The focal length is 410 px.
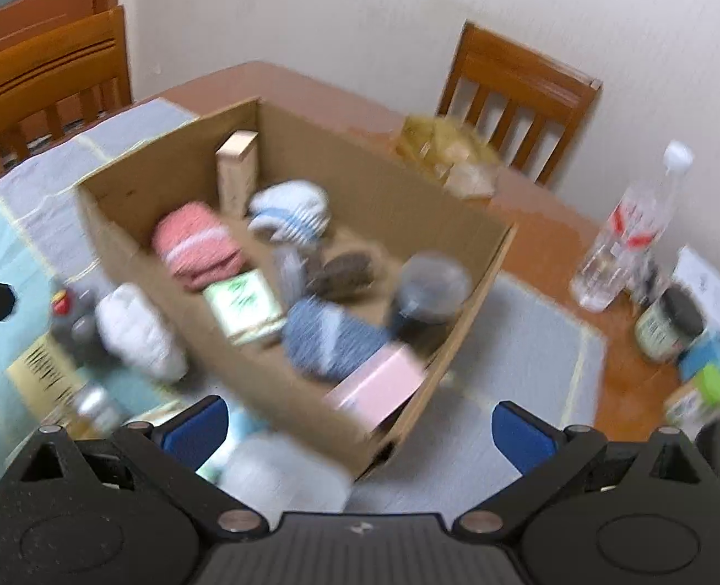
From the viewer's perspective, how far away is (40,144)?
1.591 meters

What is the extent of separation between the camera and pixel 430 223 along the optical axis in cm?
36.3

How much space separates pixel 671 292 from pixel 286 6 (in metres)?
1.365

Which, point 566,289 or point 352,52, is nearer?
point 566,289

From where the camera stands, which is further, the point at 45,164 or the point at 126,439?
the point at 45,164

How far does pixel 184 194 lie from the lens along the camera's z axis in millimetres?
372

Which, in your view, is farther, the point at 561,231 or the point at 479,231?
the point at 561,231

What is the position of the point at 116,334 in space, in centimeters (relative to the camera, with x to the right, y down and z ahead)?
(-16.6, 2.7, 24.3)

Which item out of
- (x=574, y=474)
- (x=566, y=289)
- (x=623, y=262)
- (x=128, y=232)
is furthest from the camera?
(x=566, y=289)

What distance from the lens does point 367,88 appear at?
1.198m

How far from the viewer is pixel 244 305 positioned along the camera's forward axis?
0.321 m

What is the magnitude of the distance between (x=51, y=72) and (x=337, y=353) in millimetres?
774

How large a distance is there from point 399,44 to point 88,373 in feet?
3.813

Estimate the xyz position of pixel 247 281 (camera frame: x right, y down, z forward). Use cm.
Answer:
(-9.6, -0.9, 34.0)

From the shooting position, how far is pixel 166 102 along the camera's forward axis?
55.9 cm

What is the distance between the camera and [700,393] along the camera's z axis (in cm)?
31.5

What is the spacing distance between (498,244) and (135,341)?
291 millimetres

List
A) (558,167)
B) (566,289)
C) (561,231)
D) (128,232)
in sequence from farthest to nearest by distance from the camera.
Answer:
(558,167), (561,231), (566,289), (128,232)

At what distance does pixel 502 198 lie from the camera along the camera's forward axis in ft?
1.821

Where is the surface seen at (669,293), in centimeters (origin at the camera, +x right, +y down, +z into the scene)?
(36.5, -0.3, 38.4)

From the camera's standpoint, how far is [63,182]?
40.2cm

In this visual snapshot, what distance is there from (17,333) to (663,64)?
1.294 m

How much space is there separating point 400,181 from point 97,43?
721 mm
